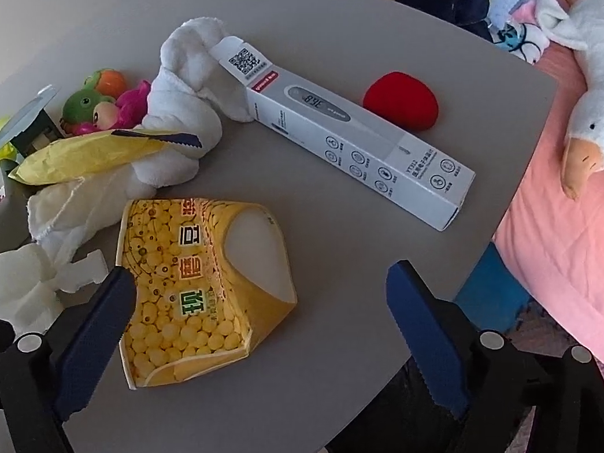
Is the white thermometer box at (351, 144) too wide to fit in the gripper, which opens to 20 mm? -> Yes.
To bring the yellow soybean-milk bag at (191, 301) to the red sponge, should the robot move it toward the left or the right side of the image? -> Right.
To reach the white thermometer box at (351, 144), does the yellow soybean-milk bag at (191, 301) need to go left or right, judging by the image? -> Right.
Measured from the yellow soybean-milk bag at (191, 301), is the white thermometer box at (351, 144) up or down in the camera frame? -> Up.
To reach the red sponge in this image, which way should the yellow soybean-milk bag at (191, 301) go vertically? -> Up.
